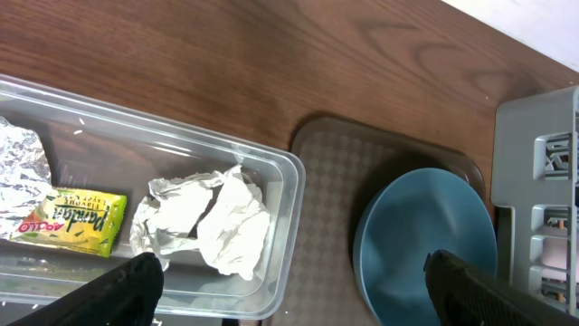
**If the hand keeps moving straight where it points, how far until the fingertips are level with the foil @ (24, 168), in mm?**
150 mm.

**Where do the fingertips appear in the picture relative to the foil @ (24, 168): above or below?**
Below.

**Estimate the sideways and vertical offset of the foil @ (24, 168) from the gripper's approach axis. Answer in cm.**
Left by 22.8 cm / down by 4.1 cm.

